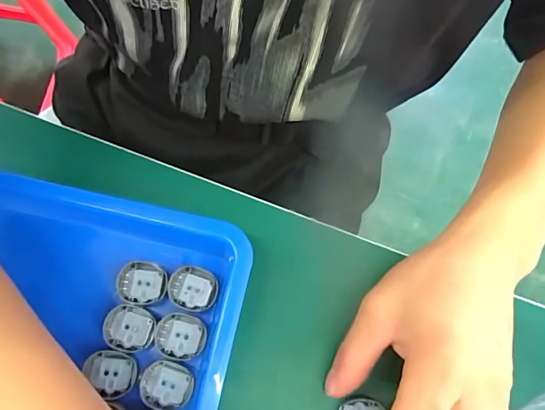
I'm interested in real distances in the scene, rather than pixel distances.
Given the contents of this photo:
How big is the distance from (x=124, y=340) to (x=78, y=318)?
0.028 metres

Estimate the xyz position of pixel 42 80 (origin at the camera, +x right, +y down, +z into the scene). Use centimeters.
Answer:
(-64.3, -34.7, 121.0)

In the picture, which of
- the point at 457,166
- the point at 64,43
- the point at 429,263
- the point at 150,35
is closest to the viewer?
the point at 429,263

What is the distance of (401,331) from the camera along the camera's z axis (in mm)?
208

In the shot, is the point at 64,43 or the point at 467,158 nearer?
the point at 64,43

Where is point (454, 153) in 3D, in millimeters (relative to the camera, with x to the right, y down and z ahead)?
(474, -132, 1112)

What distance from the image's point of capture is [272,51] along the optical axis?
0.879ft

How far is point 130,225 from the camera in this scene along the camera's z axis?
260 mm

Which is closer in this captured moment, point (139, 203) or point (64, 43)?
point (139, 203)

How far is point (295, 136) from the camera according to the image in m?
0.359

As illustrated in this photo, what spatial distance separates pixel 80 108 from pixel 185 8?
20.4 cm

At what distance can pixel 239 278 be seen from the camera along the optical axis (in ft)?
0.785

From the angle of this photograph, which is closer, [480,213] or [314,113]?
[480,213]

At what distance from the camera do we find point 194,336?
24.1 centimetres

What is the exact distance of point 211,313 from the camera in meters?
0.247

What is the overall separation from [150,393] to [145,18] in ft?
0.692

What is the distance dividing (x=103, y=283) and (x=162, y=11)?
0.159m

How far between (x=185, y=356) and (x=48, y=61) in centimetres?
124.3

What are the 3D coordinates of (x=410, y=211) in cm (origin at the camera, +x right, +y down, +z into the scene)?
(34.6, 1.6, 106.4)

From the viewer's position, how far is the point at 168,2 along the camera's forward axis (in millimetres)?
243

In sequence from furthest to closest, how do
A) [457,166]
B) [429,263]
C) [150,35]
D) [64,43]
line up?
[457,166]
[64,43]
[150,35]
[429,263]

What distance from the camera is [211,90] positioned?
11.80 inches

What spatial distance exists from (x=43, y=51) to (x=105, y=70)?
0.997 m
